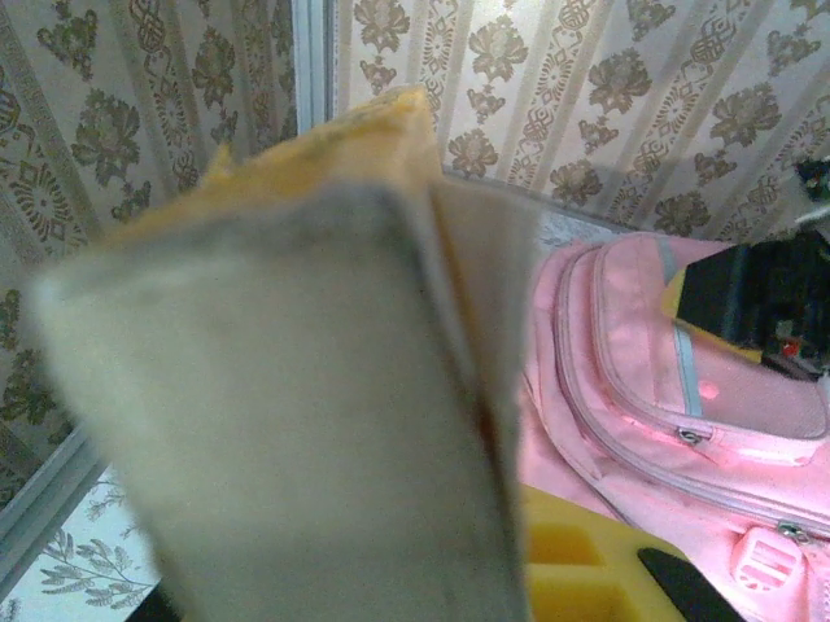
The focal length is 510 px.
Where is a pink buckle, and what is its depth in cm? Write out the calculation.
Pixel: (765, 557)
Edges: (746, 587), (780, 535)
Span in pixels = sqrt((780 - 746)^2 + (587 - 535)^2) = 62 px
Actual span ≈ 3.9 cm
Distance from the camera = focal length * actual span / span in pixels = 510 * 3.9 / 62 = 32.1 cm
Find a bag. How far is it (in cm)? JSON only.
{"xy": [681, 439], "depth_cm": 32.5}
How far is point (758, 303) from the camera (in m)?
0.287
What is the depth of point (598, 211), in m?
0.681
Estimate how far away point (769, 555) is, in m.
0.306
